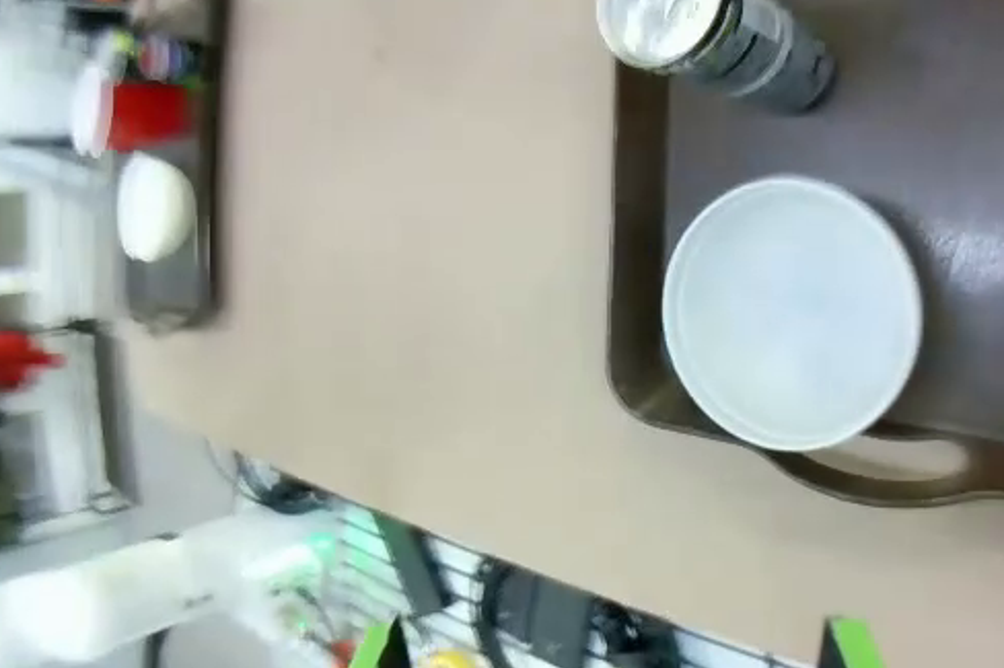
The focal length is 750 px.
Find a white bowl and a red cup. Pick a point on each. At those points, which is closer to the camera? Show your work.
White bowl: pixel (793, 309), depth ≈ 33.9 cm
Red cup: pixel (122, 116), depth ≈ 59.4 cm
Compare the depths: 33.9 < 59.4
Closer: white bowl
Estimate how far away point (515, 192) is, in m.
0.439
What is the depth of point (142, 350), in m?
0.854
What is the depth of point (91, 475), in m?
3.496
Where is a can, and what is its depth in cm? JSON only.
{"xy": [673, 11], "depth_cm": 22.9}
